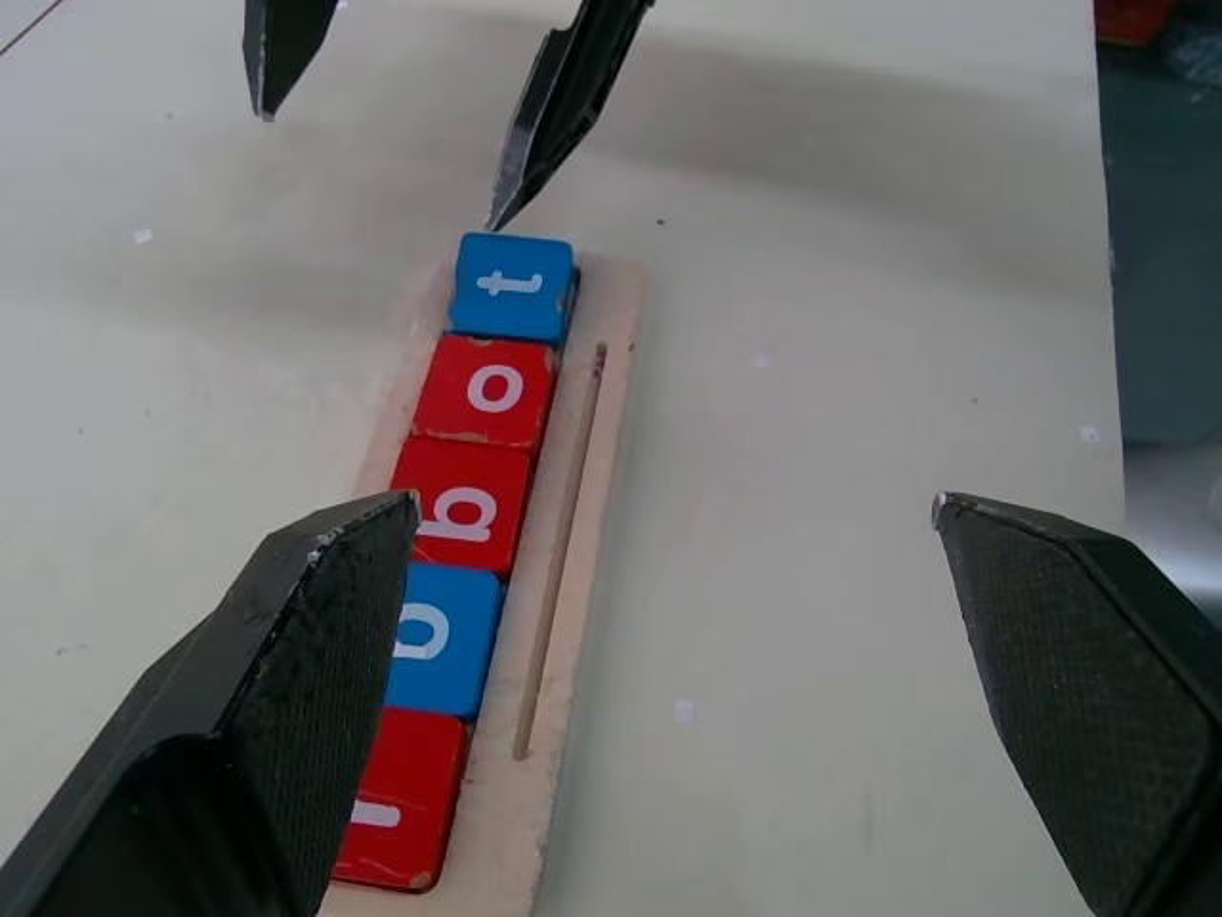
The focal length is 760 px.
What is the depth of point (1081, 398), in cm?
20.5
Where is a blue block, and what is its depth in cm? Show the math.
Location: (451, 602)
Edges: (432, 711), (458, 569)
Span in the image = √((458 - 432)² + (711 - 569)²) = 144 px
Actual span ≈ 3.0 cm
Distance from the camera = focal length · actual span / span in the image = 760 · 3.0 / 144 = 15.8 cm
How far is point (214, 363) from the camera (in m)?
0.20
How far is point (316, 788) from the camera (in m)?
0.07
